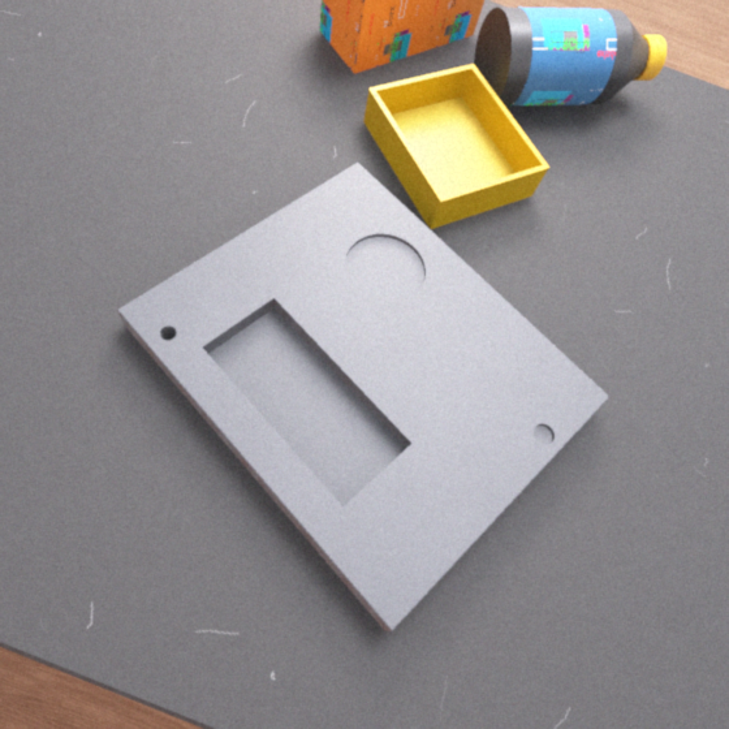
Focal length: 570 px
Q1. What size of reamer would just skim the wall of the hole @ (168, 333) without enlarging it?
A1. 8 millimetres.

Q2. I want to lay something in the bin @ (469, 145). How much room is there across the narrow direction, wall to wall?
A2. 76 millimetres.

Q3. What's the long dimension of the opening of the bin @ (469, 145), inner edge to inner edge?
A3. 92 millimetres.

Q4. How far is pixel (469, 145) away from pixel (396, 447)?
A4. 229 millimetres.

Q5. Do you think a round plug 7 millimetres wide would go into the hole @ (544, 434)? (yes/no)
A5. Yes.

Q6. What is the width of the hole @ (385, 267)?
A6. 47 millimetres.

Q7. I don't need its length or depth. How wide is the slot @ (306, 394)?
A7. 47 millimetres.

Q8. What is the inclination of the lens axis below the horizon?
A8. 64 degrees.

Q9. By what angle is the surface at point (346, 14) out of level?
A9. 90 degrees.

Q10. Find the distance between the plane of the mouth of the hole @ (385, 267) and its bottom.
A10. 3 millimetres.

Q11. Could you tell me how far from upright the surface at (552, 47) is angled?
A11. 50 degrees.

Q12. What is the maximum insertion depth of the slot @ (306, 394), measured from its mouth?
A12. 11 millimetres.

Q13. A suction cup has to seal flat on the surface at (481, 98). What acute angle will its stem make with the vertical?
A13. 90 degrees.

